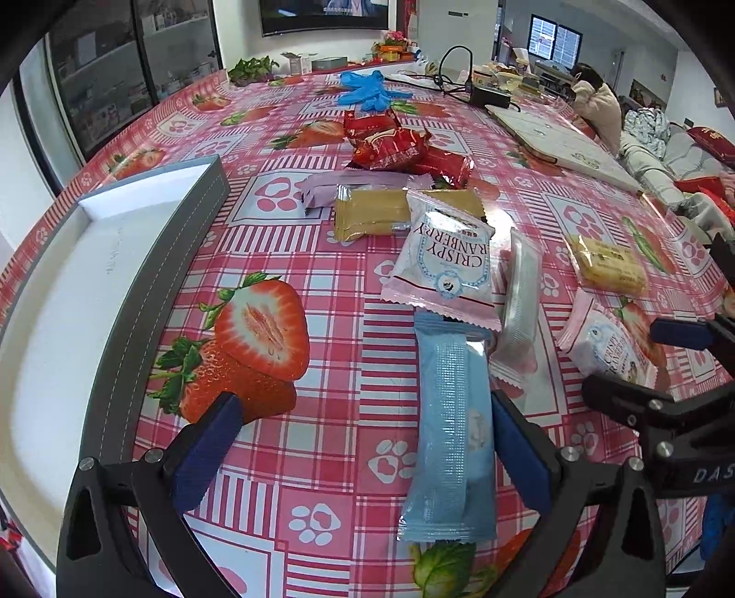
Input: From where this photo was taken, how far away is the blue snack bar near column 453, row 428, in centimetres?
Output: Roughly 9 cm
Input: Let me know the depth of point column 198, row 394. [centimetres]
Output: Roughly 11 cm
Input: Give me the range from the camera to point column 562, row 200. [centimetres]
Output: Roughly 19 cm
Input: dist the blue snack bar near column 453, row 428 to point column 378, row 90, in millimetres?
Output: Roughly 423 mm
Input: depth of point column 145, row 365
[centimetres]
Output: Roughly 11 cm
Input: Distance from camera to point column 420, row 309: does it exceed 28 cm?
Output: No
